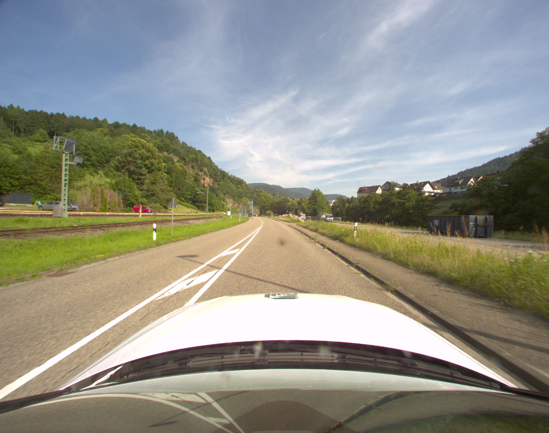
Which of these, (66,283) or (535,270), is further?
(66,283)

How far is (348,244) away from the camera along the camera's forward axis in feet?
34.3

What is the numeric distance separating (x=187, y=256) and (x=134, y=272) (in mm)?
2264

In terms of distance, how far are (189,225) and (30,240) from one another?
1462 cm

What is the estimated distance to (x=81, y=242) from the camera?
9.77 meters

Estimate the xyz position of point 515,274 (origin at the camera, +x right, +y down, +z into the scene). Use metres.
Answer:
(4.52, 1.11, 3.91)

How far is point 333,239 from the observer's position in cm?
1282

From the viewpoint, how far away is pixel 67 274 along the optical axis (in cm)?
574

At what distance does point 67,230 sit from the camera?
423 inches

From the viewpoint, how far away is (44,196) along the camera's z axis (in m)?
41.0

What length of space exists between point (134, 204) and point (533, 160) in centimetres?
9708

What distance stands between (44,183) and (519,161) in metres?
126

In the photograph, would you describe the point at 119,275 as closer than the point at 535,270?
No

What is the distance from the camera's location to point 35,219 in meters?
13.4

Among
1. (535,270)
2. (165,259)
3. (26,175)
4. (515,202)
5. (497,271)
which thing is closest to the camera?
(535,270)

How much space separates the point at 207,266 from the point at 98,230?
404 inches

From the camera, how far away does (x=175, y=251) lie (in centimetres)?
941

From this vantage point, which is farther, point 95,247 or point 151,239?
point 151,239

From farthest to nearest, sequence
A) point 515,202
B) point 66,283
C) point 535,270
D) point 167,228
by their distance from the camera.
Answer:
point 515,202, point 167,228, point 66,283, point 535,270

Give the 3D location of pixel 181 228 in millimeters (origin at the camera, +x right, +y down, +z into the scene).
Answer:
(-9563, 1248, 20215)

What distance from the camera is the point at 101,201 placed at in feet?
109

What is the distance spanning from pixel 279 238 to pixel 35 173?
177 feet

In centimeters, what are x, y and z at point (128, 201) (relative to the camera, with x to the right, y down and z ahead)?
(-2884, -270, 3956)
